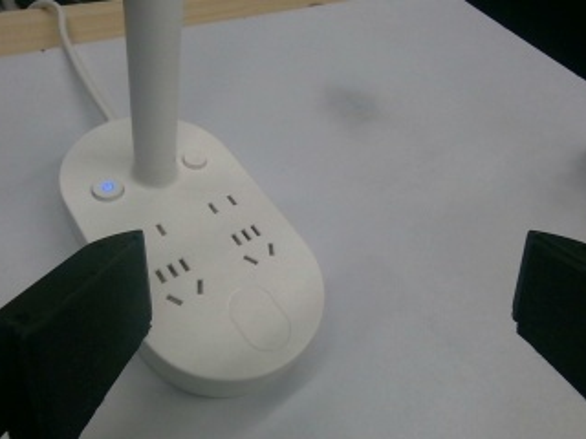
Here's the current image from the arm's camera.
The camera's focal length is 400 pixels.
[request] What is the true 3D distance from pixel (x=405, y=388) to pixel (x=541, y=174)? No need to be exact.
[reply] 27 centimeters
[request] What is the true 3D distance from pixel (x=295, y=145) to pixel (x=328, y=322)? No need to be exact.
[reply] 15 centimeters
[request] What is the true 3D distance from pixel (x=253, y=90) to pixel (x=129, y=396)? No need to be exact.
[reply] 26 centimeters
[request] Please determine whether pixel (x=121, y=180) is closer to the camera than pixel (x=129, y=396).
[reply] no
